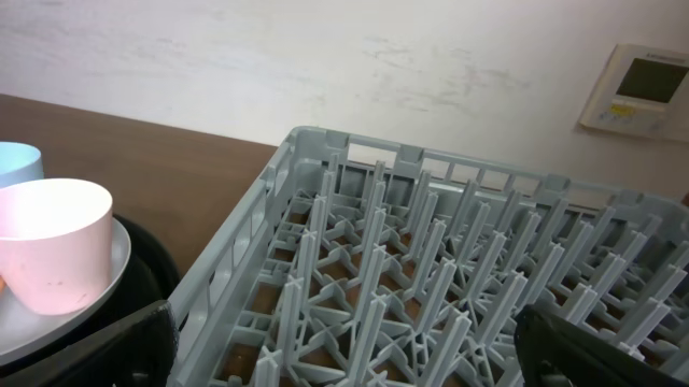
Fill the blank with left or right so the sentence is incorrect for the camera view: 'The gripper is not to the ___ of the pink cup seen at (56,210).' Right.
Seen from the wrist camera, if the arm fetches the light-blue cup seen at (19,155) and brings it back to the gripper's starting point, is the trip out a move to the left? Yes.
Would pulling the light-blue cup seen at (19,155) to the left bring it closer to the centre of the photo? No.
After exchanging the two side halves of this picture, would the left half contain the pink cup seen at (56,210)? No.
